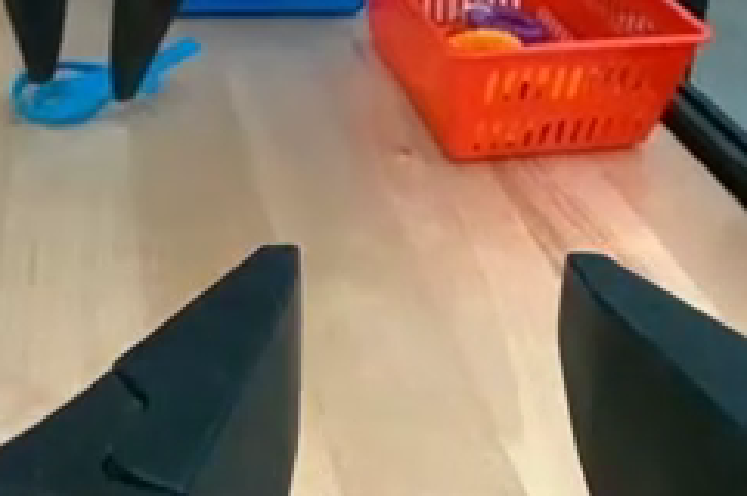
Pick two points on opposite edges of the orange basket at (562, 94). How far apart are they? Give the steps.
Actual size ≈ 14.2 cm
Edges: (377, 44), (702, 21)
Size in pixels = √((702 - 377)² + (44 - 21)²) = 326 px
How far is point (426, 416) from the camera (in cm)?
29.0
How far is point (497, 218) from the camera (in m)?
0.379
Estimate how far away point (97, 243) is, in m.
0.354
